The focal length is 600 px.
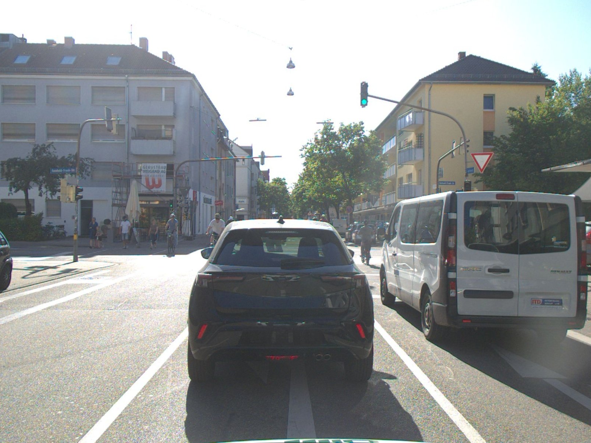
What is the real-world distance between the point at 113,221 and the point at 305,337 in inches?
1714

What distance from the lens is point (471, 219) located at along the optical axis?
7.39 metres

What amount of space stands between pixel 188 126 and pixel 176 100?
7.01 feet

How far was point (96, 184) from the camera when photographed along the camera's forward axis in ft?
153

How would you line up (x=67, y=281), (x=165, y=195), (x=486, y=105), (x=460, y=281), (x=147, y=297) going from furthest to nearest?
(x=486, y=105)
(x=165, y=195)
(x=67, y=281)
(x=147, y=297)
(x=460, y=281)

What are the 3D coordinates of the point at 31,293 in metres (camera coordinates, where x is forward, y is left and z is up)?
(13.03, 5.74, -1.50)

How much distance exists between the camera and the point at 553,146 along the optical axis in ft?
125

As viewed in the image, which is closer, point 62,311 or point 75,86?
point 62,311

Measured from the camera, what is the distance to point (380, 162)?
57724 mm

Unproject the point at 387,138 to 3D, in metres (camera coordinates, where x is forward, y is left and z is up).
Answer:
(68.30, -10.60, 9.02)

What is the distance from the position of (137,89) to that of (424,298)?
4227cm

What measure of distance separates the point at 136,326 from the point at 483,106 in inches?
1697

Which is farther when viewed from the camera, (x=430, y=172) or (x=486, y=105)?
(x=486, y=105)

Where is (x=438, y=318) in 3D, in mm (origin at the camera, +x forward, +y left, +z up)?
(7655, -1837, -1188)

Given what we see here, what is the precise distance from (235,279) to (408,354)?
2.62 m

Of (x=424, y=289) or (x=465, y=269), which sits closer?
(x=465, y=269)

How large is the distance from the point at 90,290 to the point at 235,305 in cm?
902

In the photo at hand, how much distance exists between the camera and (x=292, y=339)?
5.36m

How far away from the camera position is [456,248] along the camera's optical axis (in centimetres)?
714

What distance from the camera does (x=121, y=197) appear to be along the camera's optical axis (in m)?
46.6

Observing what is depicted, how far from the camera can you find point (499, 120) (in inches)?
1851

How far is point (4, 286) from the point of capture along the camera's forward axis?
44.8 feet

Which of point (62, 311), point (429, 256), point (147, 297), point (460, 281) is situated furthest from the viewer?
point (147, 297)
